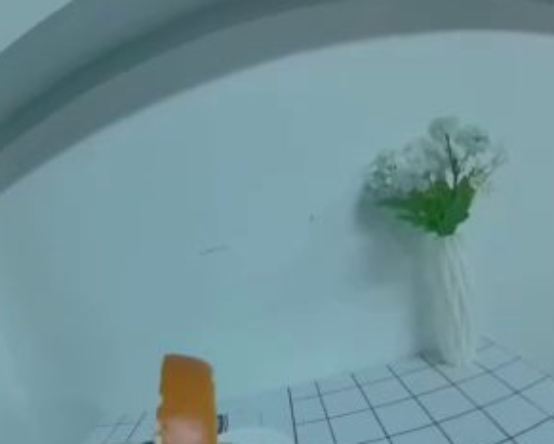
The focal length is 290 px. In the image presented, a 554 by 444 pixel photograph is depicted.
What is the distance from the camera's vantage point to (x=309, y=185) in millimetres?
500

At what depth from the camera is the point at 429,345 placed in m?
0.502

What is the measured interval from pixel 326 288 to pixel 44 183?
0.581m

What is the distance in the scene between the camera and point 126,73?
488 millimetres

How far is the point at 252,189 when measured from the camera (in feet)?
1.618

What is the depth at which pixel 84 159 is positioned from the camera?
18.67 inches

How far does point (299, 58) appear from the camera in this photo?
51.0 cm

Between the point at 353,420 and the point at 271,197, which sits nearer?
the point at 353,420

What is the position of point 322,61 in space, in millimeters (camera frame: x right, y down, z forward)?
(88, -279, 512)

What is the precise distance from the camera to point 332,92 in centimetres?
51.1

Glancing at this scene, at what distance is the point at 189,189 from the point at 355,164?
0.918ft

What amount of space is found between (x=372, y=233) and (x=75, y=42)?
1.994 ft

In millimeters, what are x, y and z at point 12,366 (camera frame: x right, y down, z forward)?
(-618, 319, 427)

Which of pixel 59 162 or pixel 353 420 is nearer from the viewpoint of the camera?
pixel 353 420

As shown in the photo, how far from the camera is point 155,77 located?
19.34 inches

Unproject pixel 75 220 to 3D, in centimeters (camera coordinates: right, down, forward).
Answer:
(-37.9, -2.2, 46.7)

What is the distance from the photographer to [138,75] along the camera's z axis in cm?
48.9

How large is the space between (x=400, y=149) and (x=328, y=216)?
0.494 feet

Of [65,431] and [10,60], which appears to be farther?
[65,431]

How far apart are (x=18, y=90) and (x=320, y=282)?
2.229 ft

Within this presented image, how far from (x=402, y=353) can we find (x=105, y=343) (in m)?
0.576
